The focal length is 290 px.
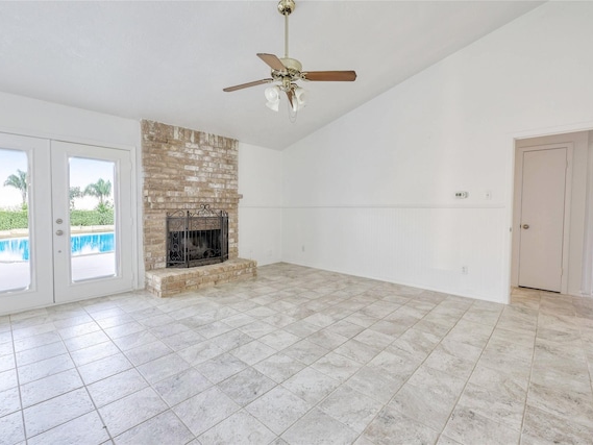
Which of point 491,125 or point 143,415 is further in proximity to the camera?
point 491,125

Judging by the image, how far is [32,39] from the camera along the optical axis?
97.0 inches

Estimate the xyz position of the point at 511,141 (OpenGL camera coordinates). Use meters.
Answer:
(2.73, 1.03, -3.72)

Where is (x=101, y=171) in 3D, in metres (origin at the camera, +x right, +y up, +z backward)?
(-2.70, 0.71, -3.87)

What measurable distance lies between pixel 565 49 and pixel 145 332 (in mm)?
5515

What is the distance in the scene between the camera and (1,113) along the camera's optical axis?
10.1 ft

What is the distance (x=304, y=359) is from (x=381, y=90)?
4213 millimetres

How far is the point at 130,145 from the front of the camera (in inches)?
160

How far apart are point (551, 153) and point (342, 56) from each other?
3.42 meters

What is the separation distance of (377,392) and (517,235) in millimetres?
4149

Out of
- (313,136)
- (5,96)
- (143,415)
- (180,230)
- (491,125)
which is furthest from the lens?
(313,136)

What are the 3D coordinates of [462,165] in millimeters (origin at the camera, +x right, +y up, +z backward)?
(2315, 803, -4077)

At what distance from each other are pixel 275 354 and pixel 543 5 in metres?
4.87

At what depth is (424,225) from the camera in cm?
443

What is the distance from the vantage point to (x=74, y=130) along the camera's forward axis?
3.58m

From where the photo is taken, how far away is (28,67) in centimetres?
277

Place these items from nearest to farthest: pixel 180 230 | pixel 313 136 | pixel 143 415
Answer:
1. pixel 143 415
2. pixel 180 230
3. pixel 313 136

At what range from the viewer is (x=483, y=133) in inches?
154

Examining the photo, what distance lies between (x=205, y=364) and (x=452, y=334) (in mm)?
2341

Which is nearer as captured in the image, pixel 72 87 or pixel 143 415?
pixel 143 415

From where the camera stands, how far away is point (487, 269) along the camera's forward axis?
12.8 ft

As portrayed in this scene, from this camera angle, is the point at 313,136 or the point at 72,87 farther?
the point at 313,136

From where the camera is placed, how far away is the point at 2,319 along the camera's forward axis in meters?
3.07
